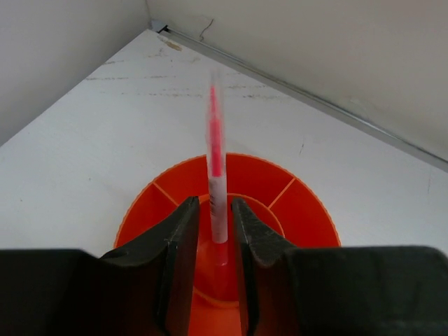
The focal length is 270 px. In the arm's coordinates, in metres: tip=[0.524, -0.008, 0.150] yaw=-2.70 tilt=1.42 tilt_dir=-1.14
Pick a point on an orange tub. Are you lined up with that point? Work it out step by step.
Orange tub: pixel (277, 196)
Spot straight below the gripper: (215, 201)
Error right in the image ≈ 0.043 m
Error up in the image ≈ 0.018 m
Image right, in the arm's axes = (cos(yaw), sin(yaw)) = (cos(-2.70), sin(-2.70)) = (-0.904, -0.427)
Image up, in the arm's axes = (-sin(yaw), cos(yaw)) = (0.427, -0.904)
Move = error right * image right + error up * image up = 0.043 * (-0.904, -0.427) + 0.018 * (0.427, -0.904) = (-0.031, -0.035) m
Target = tip + move = (0.524, -0.008) + (-0.031, -0.035) = (0.493, -0.043) m
Distance to move = sqrt((-0.031)^2 + (-0.035)^2) = 0.047 m
Lined up (within 0.02 m)? 0.047 >= 0.02, so no
